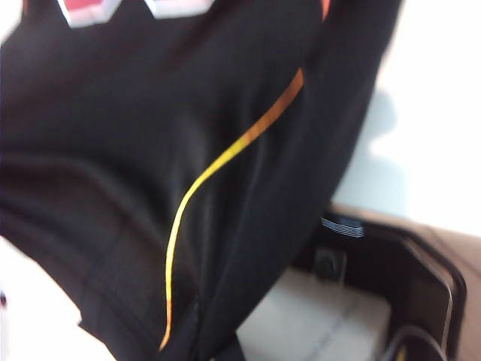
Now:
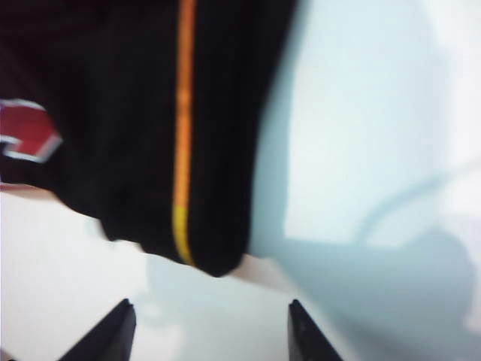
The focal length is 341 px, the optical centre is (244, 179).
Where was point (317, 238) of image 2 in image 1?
out of view
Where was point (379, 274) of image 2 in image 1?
out of view
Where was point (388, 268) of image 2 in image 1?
out of view
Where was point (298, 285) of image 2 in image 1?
out of view
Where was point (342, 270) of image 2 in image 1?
out of view
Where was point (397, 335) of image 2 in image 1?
out of view
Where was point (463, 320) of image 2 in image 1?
out of view
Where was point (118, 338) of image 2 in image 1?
on the gripper
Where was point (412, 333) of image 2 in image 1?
out of view
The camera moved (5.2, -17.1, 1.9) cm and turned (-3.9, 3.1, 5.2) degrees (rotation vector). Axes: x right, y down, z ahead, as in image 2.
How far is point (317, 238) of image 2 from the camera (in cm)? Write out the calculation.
In image 1: out of view, so can't triangulate
Depth ≈ 13.2 cm
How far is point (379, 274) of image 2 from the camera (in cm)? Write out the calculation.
In image 1: out of view, so can't triangulate
Depth ≈ 12.3 cm
